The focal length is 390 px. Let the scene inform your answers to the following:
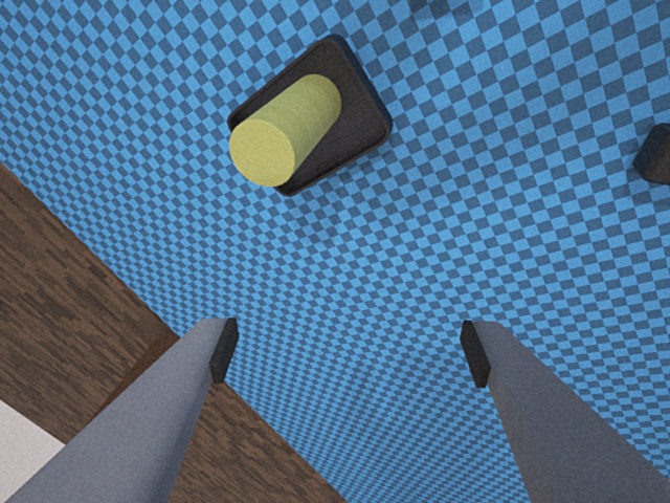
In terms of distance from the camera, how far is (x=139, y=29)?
265 mm

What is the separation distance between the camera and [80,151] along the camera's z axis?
346mm

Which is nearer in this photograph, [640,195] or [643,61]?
[643,61]

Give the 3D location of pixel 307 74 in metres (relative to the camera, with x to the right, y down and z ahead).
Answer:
(-0.018, -0.113, 0.249)

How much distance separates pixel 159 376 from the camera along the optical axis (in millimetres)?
75

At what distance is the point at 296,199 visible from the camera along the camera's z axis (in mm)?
313

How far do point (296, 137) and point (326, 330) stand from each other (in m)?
0.253

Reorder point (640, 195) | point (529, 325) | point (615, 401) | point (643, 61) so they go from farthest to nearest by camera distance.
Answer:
point (615, 401) > point (529, 325) > point (640, 195) > point (643, 61)

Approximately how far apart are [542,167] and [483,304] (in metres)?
0.126

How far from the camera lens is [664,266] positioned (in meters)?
0.264

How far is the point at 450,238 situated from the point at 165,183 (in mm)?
246

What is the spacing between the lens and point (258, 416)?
2.230 meters

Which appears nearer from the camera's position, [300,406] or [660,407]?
[660,407]

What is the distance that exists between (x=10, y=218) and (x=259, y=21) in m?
2.052

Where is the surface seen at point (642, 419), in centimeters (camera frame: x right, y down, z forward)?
(28.1, 15.4, 35.5)

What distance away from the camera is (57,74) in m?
0.304

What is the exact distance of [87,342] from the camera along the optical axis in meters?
2.255

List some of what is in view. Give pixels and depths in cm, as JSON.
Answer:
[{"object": "cylinder", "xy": [285, 131], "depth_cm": 18.3}, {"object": "tray", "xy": [351, 122], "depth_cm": 26.0}]
